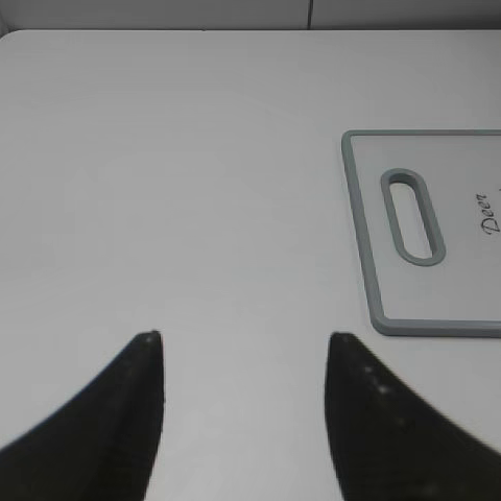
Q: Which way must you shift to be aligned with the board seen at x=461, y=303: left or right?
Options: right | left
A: right
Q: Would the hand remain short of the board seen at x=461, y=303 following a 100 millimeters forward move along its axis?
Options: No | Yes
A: Yes
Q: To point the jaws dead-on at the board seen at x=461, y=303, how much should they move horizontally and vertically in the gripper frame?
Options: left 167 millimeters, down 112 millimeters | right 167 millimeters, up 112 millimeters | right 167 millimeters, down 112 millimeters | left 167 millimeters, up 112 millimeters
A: right 167 millimeters, down 112 millimeters
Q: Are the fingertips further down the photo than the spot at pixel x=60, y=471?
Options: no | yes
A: no
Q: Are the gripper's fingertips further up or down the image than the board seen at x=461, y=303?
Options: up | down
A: down
